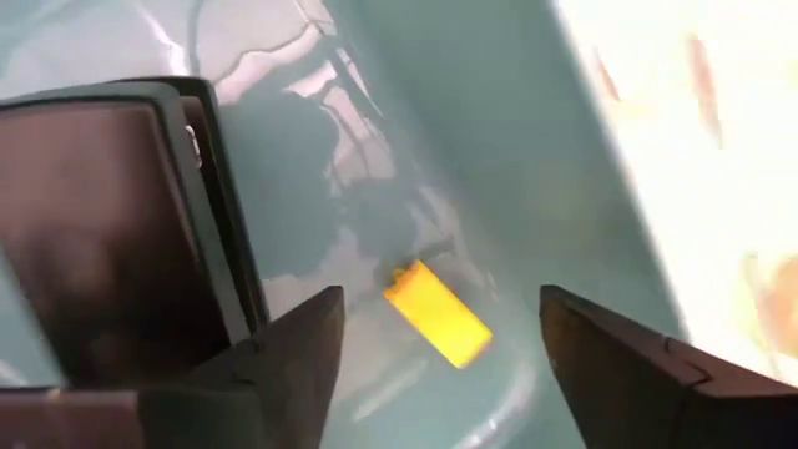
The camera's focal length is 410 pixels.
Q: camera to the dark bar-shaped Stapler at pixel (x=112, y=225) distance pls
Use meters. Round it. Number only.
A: 0.07
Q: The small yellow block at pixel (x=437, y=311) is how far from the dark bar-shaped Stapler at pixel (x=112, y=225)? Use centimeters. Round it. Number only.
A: 10
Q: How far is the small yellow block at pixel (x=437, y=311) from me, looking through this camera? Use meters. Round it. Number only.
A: 0.15
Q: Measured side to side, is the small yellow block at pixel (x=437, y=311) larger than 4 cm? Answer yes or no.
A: No
